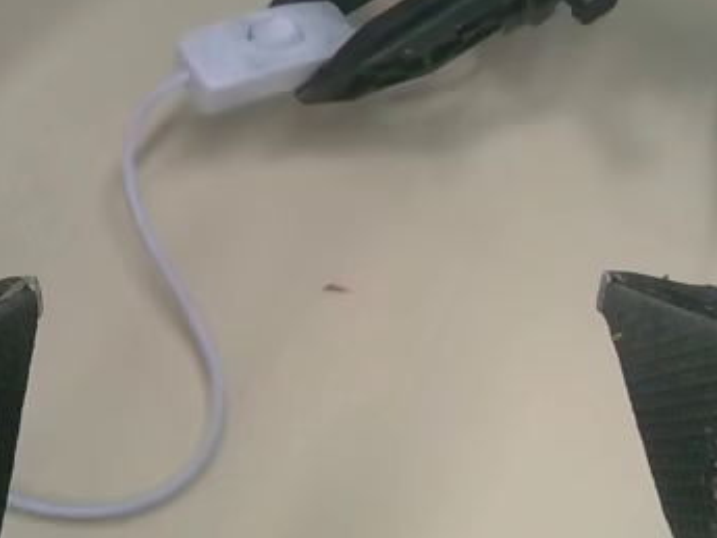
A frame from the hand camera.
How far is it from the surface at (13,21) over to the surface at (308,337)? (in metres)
approx. 0.17m
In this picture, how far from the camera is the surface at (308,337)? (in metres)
approx. 0.24m
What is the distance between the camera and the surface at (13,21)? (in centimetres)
approx. 29cm
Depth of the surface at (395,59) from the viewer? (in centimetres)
approx. 25cm
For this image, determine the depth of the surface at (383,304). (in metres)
approx. 0.25m
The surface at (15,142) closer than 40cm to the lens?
yes
